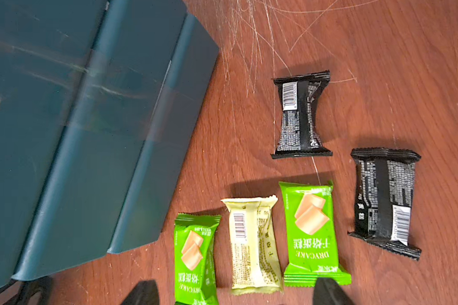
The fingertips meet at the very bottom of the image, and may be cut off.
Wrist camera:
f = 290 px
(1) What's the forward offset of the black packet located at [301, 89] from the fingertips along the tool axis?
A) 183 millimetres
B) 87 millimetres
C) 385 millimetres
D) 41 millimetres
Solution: A)
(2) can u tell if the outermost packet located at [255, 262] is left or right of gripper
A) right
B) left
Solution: A)
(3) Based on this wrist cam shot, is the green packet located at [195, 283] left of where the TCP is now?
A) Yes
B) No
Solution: A)
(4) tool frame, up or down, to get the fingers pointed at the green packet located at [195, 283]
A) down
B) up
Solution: A)
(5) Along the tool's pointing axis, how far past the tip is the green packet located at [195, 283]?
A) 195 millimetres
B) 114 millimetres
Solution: B)
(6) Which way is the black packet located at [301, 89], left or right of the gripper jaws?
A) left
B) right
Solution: B)
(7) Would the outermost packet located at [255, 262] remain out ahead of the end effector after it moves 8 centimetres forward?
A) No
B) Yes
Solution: B)
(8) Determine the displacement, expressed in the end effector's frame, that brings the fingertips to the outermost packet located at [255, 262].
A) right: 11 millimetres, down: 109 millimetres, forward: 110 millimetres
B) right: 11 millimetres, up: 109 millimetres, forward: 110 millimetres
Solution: A)
